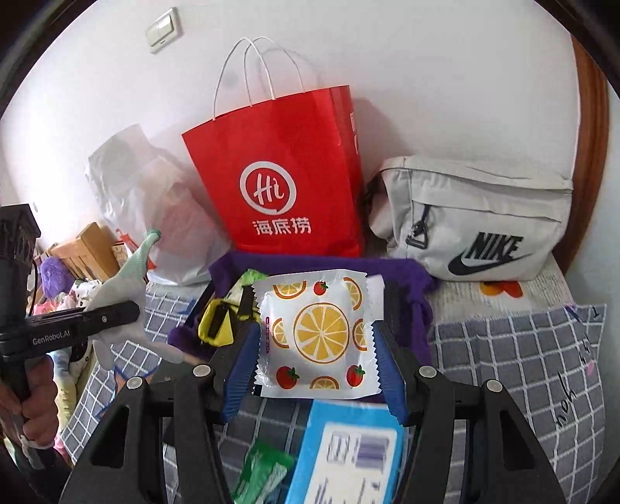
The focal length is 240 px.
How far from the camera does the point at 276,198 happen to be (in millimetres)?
324

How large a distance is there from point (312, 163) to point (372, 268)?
0.169 metres

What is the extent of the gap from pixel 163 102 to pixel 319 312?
53.1cm

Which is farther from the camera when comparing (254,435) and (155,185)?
(155,185)

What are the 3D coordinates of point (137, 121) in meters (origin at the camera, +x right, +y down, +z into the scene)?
(-0.419, -0.336, 0.368)

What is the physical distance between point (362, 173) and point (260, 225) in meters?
0.186

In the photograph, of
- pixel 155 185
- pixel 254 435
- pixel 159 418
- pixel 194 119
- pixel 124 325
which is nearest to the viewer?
pixel 159 418

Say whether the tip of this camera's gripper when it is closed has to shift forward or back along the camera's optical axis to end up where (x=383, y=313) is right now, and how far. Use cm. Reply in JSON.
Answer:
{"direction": "forward", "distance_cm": 14.5}

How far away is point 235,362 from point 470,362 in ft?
0.917

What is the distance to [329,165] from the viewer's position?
276 millimetres

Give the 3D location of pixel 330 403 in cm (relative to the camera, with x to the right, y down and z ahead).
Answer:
(1.4, 12.7, 19.1)

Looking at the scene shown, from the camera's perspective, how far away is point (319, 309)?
11.3cm

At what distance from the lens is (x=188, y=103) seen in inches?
13.38

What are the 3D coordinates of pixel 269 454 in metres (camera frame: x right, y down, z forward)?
(-0.047, 0.197, 0.186)

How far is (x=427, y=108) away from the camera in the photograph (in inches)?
11.36

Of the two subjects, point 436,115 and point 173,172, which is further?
point 173,172

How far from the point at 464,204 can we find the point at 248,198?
0.300 meters

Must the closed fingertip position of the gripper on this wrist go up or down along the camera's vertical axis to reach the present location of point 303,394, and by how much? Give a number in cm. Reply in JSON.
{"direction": "down", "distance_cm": 2.7}

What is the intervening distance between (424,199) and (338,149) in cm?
12.7

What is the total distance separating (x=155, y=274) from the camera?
39.9cm

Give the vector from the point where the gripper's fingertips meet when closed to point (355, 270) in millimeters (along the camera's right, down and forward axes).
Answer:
(59, -28, 220)

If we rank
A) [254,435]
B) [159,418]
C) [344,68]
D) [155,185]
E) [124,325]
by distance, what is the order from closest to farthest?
[159,418], [124,325], [254,435], [344,68], [155,185]

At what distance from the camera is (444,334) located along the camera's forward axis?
0.879 feet

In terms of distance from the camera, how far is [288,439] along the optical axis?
21.6cm

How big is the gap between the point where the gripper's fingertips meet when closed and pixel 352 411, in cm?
11.2

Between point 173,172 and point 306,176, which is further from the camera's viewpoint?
point 173,172

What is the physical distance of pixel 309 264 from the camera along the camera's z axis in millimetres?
375
